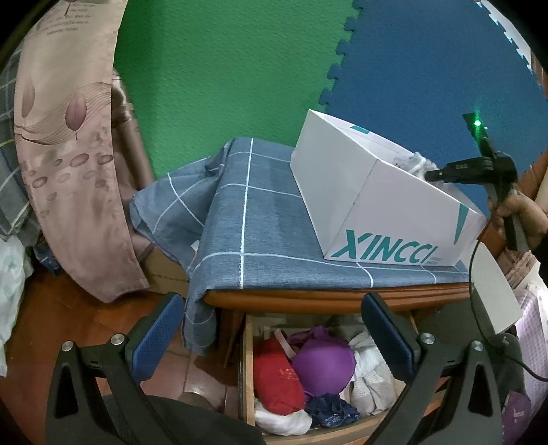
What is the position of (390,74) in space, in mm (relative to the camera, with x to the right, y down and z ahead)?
(300, -405, 363)

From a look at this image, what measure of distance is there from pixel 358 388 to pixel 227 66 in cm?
75.0

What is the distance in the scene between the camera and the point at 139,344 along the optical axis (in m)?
0.062

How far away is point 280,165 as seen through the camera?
1.211ft

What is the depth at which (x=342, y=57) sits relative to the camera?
35.9 centimetres

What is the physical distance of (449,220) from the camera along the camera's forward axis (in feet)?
0.625

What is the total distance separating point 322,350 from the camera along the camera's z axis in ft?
0.891

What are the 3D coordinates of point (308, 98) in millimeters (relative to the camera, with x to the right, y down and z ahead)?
(89, -338, 449)

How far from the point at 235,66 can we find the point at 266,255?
481mm

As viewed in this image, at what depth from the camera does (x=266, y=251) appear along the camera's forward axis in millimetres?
198

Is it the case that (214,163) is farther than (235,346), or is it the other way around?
(214,163)

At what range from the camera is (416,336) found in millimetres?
63

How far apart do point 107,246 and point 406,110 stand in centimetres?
87.2

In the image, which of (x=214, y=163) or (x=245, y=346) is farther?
(x=214, y=163)

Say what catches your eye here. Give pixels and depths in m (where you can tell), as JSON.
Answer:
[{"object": "open wooden drawer", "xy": [247, 370], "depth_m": 0.243}, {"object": "purple bra", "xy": [324, 365], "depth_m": 0.261}, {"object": "box", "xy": [370, 212], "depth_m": 0.177}, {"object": "beige patterned curtain", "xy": [69, 137]}, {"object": "blue checked cloth", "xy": [253, 219], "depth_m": 0.233}]

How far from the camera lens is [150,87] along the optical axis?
406mm

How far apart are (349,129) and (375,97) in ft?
0.746

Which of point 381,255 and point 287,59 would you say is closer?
point 381,255
